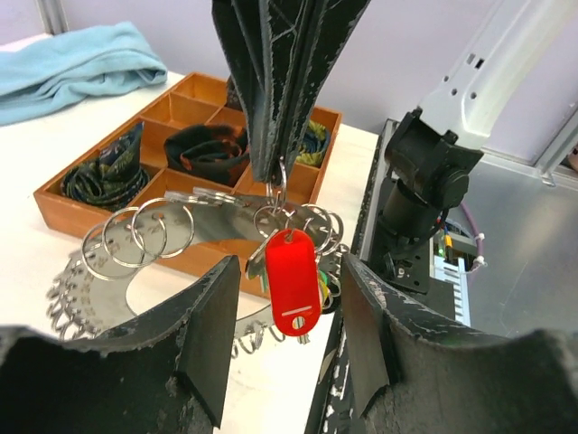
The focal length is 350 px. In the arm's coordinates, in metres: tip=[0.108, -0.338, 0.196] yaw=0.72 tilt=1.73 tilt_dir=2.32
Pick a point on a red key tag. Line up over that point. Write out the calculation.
Red key tag: pixel (290, 250)
Spot straight below the gripper: (288, 262)
Offset right in the image ≈ -0.001 m
Offset up in the image ≈ -0.001 m
Image right, in the arm's axes = (cos(yaw), sin(yaw)) = (cos(0.72), sin(0.72)) = (0.752, 0.659)
Image up, in the arm's axes = (-sin(yaw), cos(yaw)) = (-0.659, 0.752)
Move = offset right * image right + offset up * image up = -0.001 * (0.752, 0.659) + (-0.001) * (-0.659, 0.752) = (0.000, -0.001) m
Target = tip + move = (0.108, -0.338) + (0.000, -0.001) = (0.108, -0.339) m
Distance to move = sqrt(0.000^2 + (-0.001)^2) = 0.001 m
Lined up before the move (within 0.02 m)? 0.001 < 0.02, so yes
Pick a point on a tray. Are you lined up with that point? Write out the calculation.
Tray: pixel (195, 99)
Spot straight below the gripper: (288, 262)
Offset right in the image ≈ -0.124 m
Offset up in the image ≈ 0.401 m
Image right, in the arm's axes = (cos(yaw), sin(yaw)) = (cos(0.72), sin(0.72)) = (0.752, 0.659)
Image up, in the arm's axes = (-sin(yaw), cos(yaw)) = (-0.659, 0.752)
Move = offset right * image right + offset up * image up = -0.124 * (0.752, 0.659) + 0.401 * (-0.659, 0.752) = (-0.358, 0.220) m
Target = tip + move = (0.108, -0.338) + (-0.358, 0.220) = (-0.250, -0.118) m
Distance to move = sqrt((-0.358)^2 + 0.220^2) = 0.420 m
Lined up (within 0.02 m)? 0.420 >= 0.02, so no
